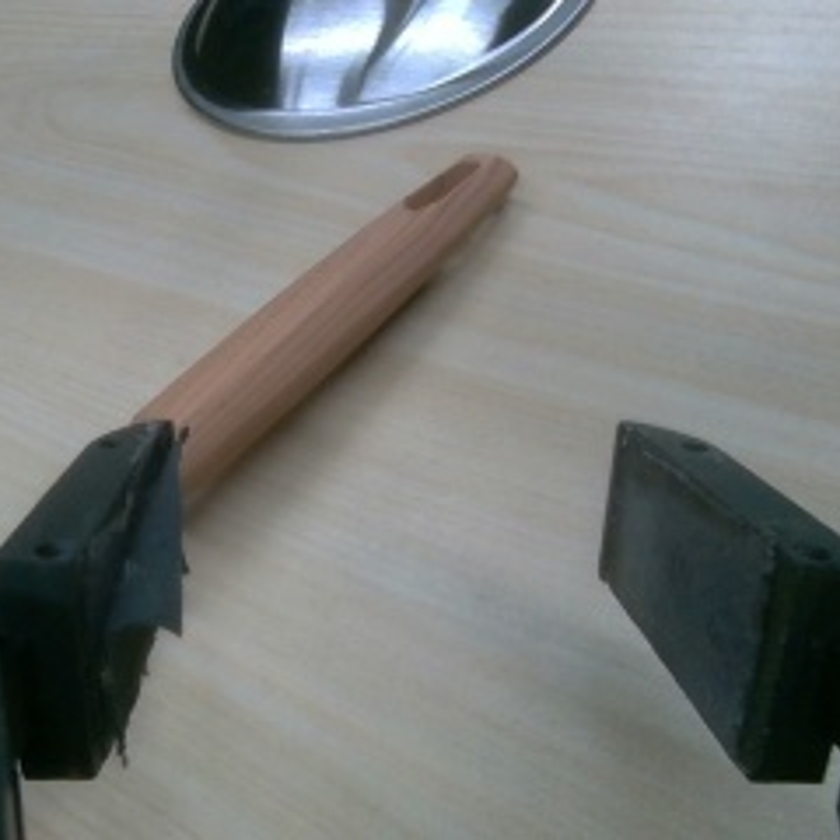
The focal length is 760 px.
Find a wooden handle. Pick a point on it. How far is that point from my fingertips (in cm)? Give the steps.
Where the fingertips would meet: at (380, 463), depth ~ 11.2 cm
Wooden handle: at (274, 358), depth ~ 16.1 cm
Ahead = object depth - fingertip depth = 16.1 - 11.2 = 4.9 cm
Right of the fingertips ~ -1.8 cm
Down from the fingertips ~ -1.9 cm
Straight-line distance = sqrt(ahead**2 + right**2 + down**2) = sqrt(4.9**2 + (-1.8)**2 + (-1.9)**2) = 5.6 cm
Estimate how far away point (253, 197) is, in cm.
21.9
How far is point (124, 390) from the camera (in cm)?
19.4
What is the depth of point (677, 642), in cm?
8.2
